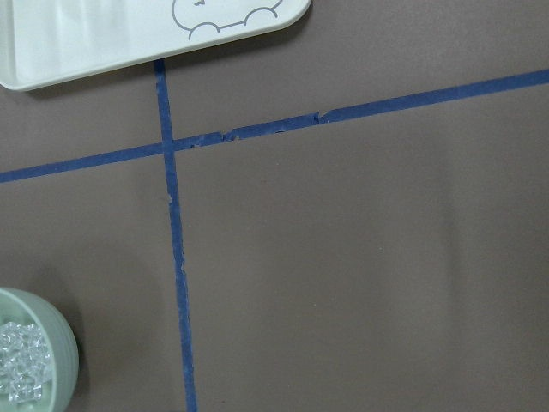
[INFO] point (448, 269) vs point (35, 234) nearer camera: point (448, 269)
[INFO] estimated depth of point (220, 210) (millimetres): 330
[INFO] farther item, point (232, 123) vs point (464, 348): point (232, 123)
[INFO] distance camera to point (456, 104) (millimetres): 293
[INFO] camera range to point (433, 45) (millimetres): 299
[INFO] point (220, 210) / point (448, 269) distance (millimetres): 182
